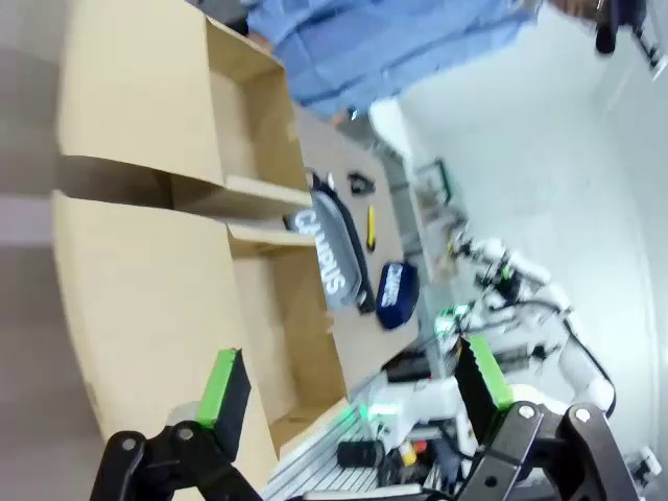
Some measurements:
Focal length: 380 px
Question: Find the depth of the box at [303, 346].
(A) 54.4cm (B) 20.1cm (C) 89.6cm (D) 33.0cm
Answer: A

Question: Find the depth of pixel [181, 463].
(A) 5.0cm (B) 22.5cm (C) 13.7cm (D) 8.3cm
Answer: D

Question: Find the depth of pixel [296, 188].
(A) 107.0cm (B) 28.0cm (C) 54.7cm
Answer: C

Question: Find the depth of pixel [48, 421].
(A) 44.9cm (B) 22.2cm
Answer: B

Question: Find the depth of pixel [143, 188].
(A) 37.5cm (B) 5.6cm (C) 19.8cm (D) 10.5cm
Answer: A

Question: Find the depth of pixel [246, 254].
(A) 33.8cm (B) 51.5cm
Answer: B

